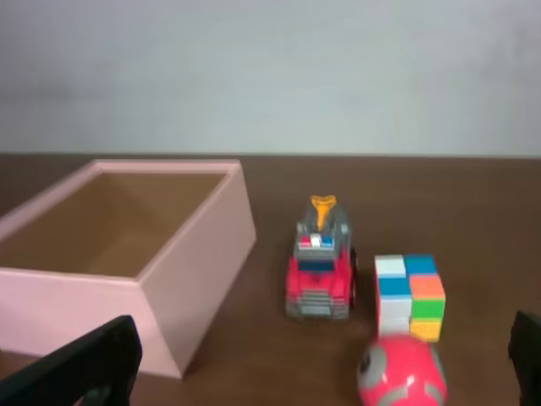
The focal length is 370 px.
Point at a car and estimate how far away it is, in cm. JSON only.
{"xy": [322, 261], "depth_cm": 31.2}
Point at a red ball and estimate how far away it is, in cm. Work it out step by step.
Position in the image: (400, 367)
Edges: (360, 370), (442, 370)
Size in the image = 442 - 360 = 82 px
True size ≈ 5.2 cm
Depth = focal length * true size / size in the image = 370 * 5.2 / 82 = 23.5 cm
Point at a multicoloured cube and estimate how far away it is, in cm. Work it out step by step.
Position in the image: (410, 288)
Edges: (378, 298), (444, 298)
Size in the image = 444 - 378 = 66 px
True size ≈ 5.1 cm
Depth = focal length * true size / size in the image = 370 * 5.1 / 66 = 28.6 cm
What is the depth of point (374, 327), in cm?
31.9
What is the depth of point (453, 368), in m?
0.28
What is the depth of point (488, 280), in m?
0.36
